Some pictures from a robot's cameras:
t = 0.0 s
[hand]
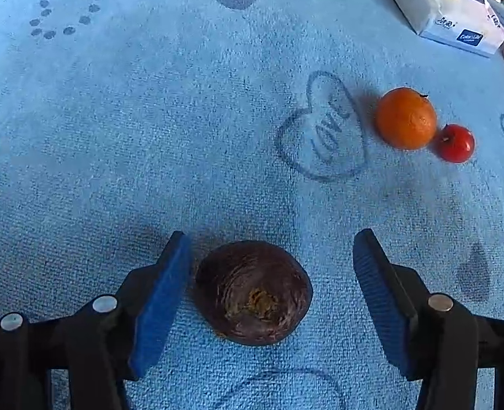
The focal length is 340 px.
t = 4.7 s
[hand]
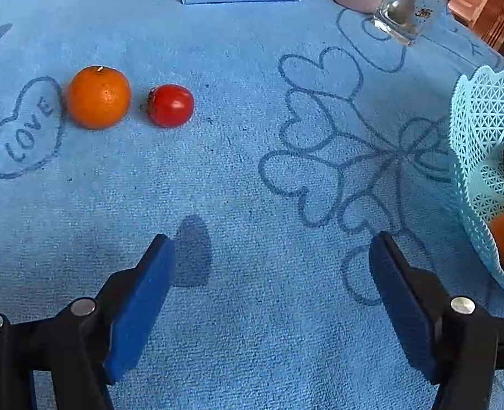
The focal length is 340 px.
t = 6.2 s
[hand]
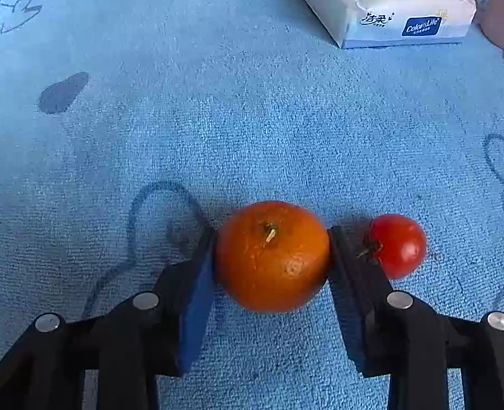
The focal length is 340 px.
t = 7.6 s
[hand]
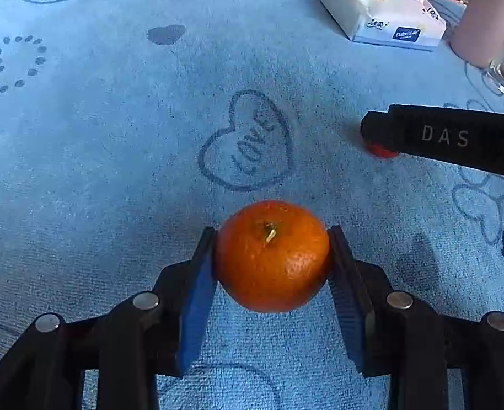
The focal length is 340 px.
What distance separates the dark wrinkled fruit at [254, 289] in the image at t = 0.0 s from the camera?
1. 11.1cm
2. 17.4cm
1
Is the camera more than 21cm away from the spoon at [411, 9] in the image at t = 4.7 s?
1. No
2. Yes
2
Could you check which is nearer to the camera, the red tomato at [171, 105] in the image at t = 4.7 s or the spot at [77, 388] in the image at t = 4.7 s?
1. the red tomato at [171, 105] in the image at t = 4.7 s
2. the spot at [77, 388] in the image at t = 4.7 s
2
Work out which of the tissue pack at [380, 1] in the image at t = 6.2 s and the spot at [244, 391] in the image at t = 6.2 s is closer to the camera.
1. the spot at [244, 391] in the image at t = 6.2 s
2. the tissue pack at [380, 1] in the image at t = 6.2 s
1
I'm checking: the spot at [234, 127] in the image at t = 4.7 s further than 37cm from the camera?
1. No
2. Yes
1
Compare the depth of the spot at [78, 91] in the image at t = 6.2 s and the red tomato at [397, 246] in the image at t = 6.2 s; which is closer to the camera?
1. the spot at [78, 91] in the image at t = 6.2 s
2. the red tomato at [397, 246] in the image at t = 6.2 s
2
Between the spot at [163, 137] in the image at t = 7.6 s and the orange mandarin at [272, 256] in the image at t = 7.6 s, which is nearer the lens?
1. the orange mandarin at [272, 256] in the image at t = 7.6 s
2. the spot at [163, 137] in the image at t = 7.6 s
1
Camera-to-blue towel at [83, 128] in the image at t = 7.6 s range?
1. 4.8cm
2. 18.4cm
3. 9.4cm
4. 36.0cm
2
